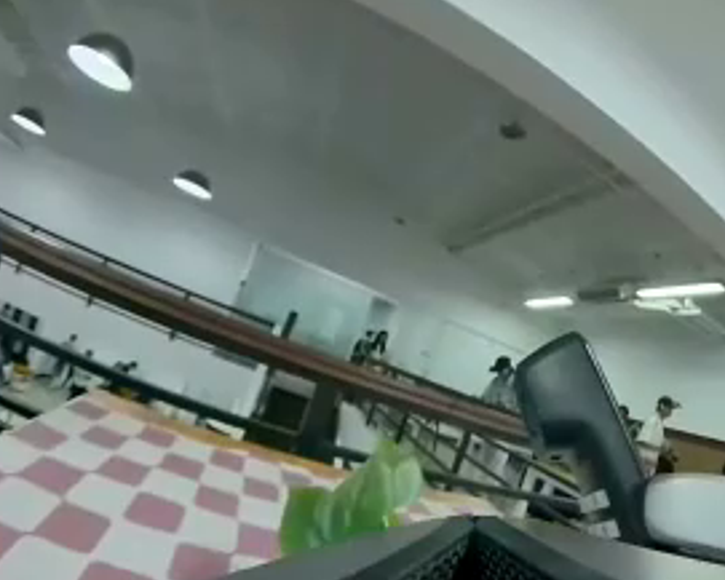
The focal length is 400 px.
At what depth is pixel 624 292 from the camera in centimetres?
429.3

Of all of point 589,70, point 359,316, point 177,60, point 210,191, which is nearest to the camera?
point 589,70

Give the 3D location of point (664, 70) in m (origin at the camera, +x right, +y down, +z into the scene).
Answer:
(1.341, -1.078, 1.420)

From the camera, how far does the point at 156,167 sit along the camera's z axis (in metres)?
5.009

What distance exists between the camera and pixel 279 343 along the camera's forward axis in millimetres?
1052

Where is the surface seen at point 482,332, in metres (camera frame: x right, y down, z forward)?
(1.721, 0.621, 5.620)

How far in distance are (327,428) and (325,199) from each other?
4.610 meters

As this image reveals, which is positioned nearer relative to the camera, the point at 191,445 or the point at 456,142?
the point at 191,445

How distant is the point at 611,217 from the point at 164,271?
17.956 feet

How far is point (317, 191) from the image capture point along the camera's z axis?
17.481 feet

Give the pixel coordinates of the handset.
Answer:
(576, 426)

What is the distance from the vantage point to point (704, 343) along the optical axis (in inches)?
152.23

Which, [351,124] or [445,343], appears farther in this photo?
[445,343]

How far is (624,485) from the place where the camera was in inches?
4.41

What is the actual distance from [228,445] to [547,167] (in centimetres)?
345.2

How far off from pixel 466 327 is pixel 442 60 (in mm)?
3809

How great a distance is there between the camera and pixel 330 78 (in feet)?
11.286

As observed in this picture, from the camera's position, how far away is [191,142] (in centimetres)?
496.9
